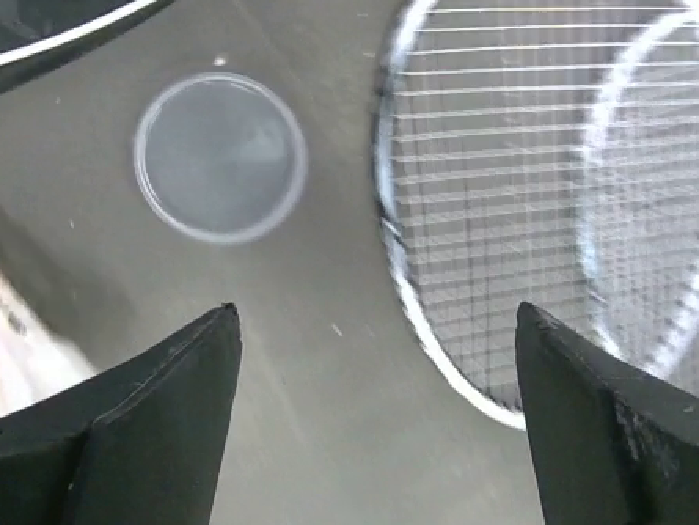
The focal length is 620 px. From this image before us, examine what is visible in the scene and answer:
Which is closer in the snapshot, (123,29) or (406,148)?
(123,29)

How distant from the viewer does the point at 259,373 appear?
269 mm

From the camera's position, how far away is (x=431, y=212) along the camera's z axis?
279mm

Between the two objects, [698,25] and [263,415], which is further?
[698,25]

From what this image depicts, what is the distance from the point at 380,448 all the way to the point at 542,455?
0.179 metres

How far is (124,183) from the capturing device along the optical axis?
0.238 metres

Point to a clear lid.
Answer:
(220, 157)

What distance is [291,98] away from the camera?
0.831 ft

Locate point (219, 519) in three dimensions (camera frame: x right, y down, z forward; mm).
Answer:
(-57, 112, 273)

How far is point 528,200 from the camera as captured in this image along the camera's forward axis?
0.965ft

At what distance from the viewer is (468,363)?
29.8cm

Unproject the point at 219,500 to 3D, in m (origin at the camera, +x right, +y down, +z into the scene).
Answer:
(-0.057, 0.104, 0.272)

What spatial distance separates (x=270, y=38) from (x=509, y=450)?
233 millimetres

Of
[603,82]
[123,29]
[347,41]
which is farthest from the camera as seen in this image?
[603,82]

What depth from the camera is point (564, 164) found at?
0.973ft

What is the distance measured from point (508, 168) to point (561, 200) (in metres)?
0.035

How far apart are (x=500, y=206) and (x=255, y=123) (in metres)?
0.121

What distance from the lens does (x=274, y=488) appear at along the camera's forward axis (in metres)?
0.280
